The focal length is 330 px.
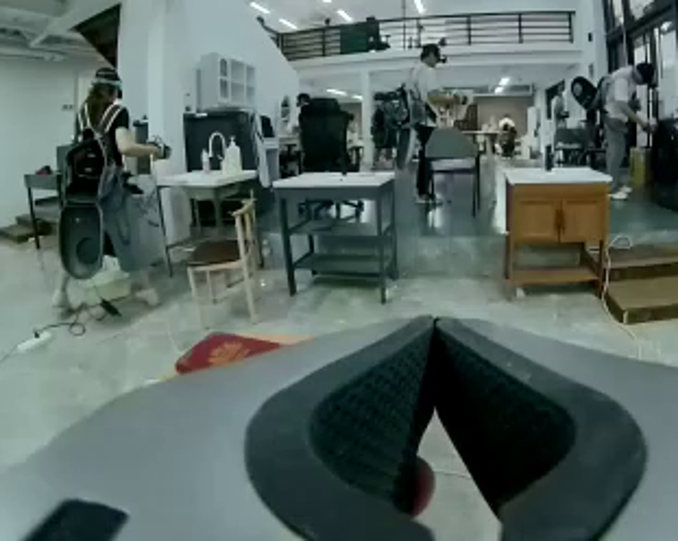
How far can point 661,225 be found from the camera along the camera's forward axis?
1740 mm

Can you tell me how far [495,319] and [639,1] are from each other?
593.5 cm

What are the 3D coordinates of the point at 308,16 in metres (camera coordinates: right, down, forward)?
(-1.062, -5.890, 6.443)

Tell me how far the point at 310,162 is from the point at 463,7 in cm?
556.5

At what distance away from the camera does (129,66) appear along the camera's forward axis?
2926 mm

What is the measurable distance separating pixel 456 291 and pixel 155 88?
118.51 inches

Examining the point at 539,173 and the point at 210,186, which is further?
the point at 210,186

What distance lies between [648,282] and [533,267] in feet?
2.529

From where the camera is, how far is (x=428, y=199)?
3.205 m

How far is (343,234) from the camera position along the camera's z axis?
2.187m

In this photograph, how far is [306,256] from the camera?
2.562m

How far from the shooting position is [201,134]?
2.865 metres

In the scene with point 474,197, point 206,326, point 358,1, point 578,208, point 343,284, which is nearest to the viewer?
point 578,208

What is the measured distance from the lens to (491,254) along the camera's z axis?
2202 mm

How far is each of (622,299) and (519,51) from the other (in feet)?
20.955

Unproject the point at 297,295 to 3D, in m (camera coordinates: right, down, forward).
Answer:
(-0.284, 0.174, 2.397)

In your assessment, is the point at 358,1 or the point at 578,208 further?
the point at 358,1

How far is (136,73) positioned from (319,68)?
191.10 inches

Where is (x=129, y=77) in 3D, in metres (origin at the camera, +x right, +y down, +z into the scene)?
(-2.344, -1.816, 2.971)

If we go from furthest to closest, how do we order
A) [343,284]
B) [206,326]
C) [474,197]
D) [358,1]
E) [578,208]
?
[358,1]
[474,197]
[343,284]
[206,326]
[578,208]

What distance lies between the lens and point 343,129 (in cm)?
316.9

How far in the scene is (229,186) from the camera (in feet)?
8.586

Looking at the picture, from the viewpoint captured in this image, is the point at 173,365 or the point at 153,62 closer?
the point at 173,365
